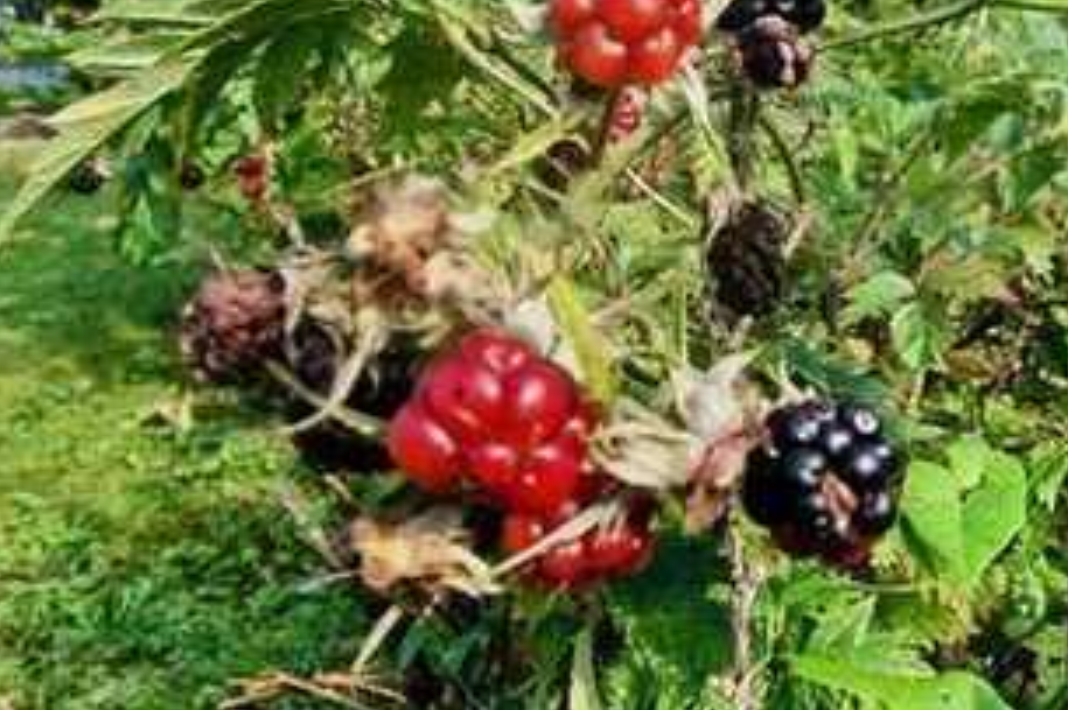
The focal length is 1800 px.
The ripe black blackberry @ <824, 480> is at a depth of 25.5 centimetres.
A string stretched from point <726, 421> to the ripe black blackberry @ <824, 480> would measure 2.0 centimetres.
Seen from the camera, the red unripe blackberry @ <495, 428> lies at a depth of 22.4 centimetres.
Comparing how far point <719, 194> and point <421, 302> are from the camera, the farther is point <719, 194>.
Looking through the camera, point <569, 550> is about 23.8 centimetres away.
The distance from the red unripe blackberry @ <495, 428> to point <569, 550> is 2.4 centimetres.
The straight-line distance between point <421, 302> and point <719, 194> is 6.6 centimetres.
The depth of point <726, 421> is 24.3 centimetres.
